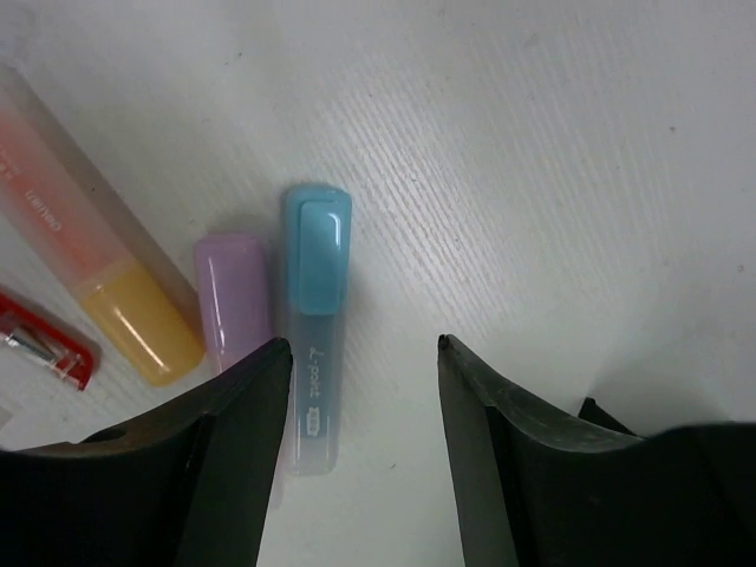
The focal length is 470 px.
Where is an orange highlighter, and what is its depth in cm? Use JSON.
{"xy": [43, 201], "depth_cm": 14.2}
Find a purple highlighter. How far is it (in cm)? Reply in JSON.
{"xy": [229, 260], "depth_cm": 15.9}
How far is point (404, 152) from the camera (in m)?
0.18
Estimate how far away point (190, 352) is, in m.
0.17
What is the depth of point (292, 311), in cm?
17.3
